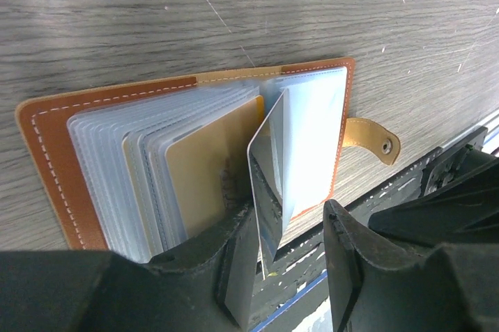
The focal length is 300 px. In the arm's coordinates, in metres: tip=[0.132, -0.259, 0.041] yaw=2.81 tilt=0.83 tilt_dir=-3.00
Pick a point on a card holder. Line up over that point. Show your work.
Card holder: at (45, 113)
Spot straight below the gripper: (277, 195)
Gap right in the image ≈ -0.076 m
Gap up in the image ≈ 0.059 m
Image right, in the arm's axes = (cos(yaw), sin(yaw)) = (cos(2.81), sin(2.81)) = (-0.946, 0.326)
Image up, in the arm's axes = (-sin(yaw), cos(yaw)) = (-0.326, -0.946)
Move = gap right * image right + gap up * image up = -0.076 * (-0.946, 0.326) + 0.059 * (-0.326, -0.946) = (0.053, -0.081) m
Target = tip + move = (0.132, -0.259) + (0.053, -0.081) = (0.185, -0.340) m
Distance to move = sqrt(0.053^2 + (-0.081)^2) = 0.097 m
Lined up before the move (within 0.02 m)? 0.097 >= 0.02, so no
